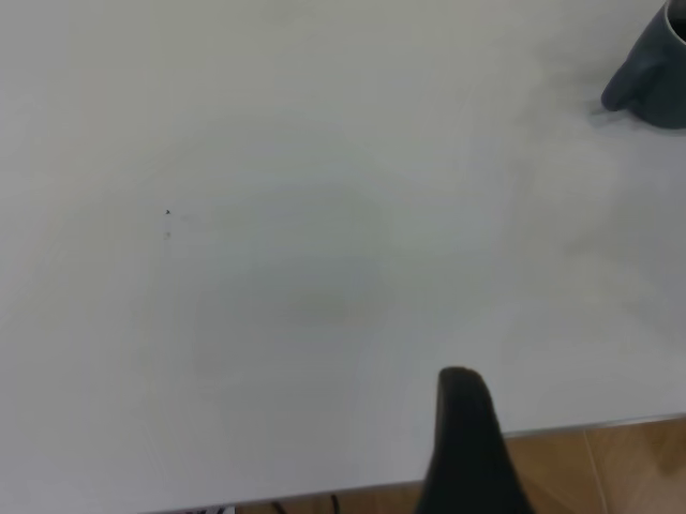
**At what distance from the camera does the cup at (654, 64) appear?**
52.5cm

**Find the distance between the spot at (108, 338) and the camera.**
50.0cm

**Need the farther of the spot at (432, 440) and the spot at (261, 317) from the camera.**
the spot at (261, 317)

**Give me the direct distance from the spot at (102, 460) to the cup at (654, 64).**
51.2cm

**Which lies at the greater depth: the spot at (418, 183) or the spot at (102, 460)?**
the spot at (418, 183)

**How far off is the spot at (159, 140) from whoever took this picture?**
57.8cm

